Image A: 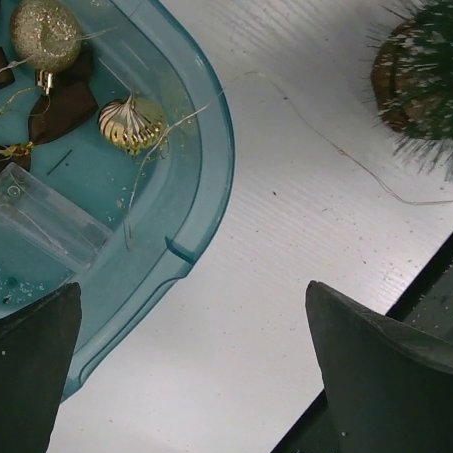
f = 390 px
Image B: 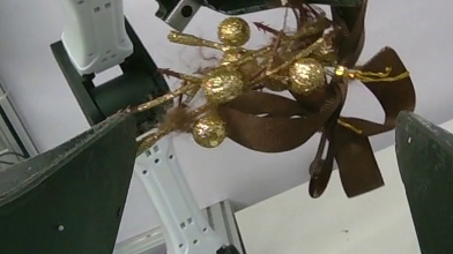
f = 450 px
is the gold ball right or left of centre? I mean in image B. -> right
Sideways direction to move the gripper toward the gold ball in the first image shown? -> left
